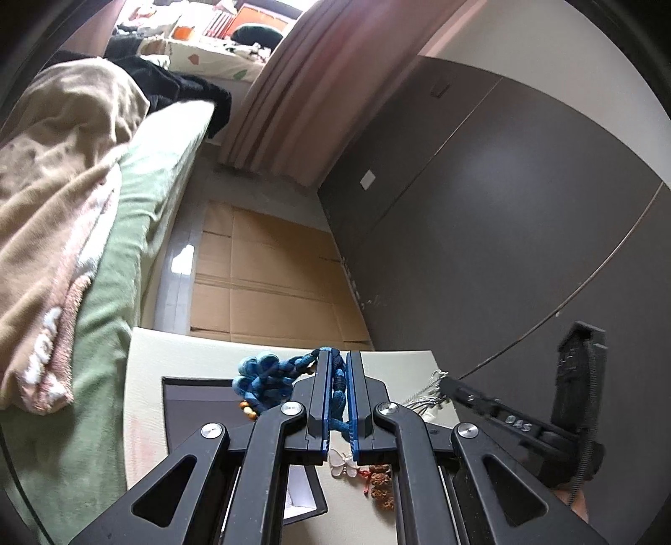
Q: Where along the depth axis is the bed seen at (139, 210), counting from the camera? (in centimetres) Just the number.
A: 28.6
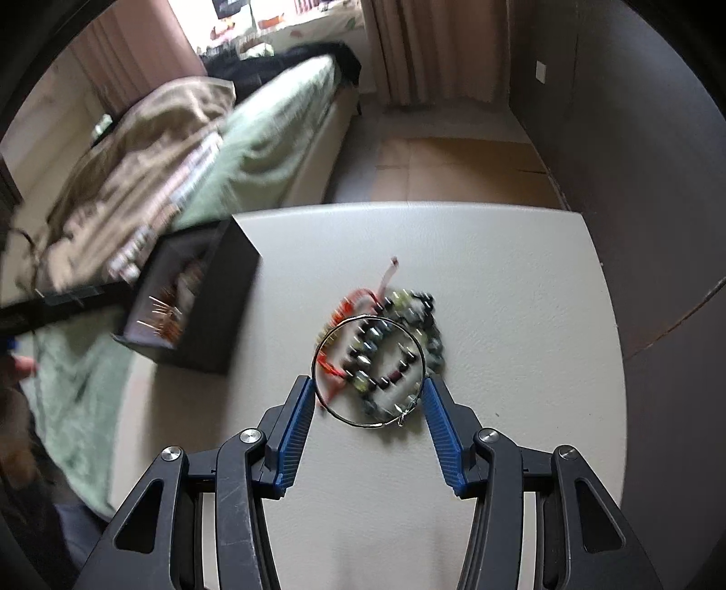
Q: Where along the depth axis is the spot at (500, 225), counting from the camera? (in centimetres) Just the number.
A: 21.1
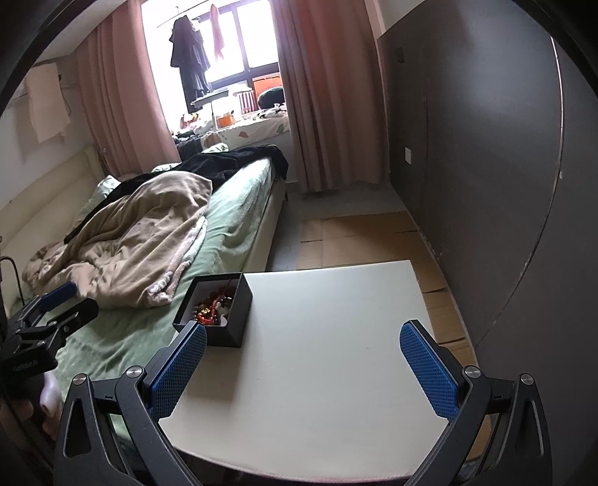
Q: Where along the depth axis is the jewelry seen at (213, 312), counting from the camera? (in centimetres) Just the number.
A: 35.6
